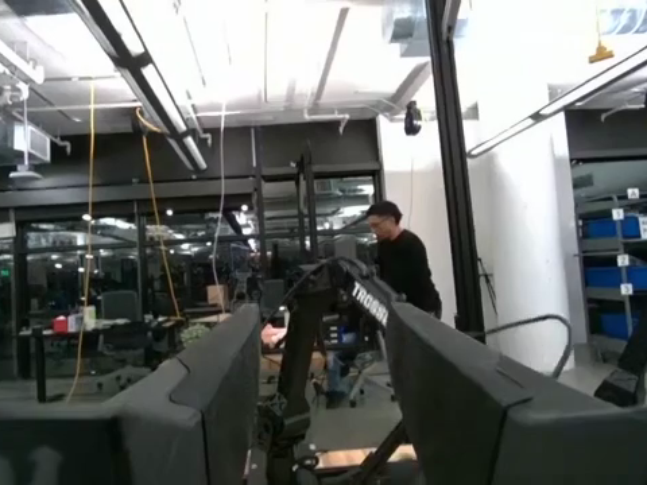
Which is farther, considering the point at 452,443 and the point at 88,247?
the point at 88,247

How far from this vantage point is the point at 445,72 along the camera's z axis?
0.859m

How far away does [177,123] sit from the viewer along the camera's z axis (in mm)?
3174

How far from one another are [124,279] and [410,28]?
149.32 inches

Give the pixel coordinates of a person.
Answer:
(403,270)

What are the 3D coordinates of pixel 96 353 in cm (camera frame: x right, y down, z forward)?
(-235.7, 115.4, 431.2)

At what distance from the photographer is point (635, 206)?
487.8cm

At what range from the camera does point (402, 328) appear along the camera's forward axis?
92 mm

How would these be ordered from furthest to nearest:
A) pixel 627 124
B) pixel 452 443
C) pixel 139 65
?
pixel 627 124 → pixel 139 65 → pixel 452 443

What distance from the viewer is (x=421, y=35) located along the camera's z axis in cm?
319.4

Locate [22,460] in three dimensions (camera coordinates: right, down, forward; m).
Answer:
(-0.024, 0.018, 0.033)

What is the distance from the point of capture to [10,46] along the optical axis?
324.5 cm

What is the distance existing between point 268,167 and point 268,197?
42.6 cm

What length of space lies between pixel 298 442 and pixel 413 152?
475.1cm

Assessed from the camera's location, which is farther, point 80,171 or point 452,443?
point 80,171

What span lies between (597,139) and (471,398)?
616.2cm

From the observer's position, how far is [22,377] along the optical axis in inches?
170.27

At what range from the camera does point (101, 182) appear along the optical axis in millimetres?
4915
